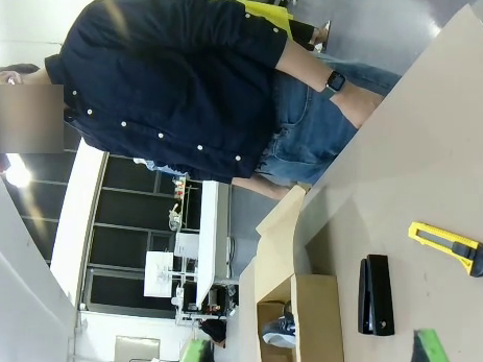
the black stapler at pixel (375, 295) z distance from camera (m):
0.529
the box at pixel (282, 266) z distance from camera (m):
0.735
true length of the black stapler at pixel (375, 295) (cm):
11.8
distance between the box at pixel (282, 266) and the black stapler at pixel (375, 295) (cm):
25.1
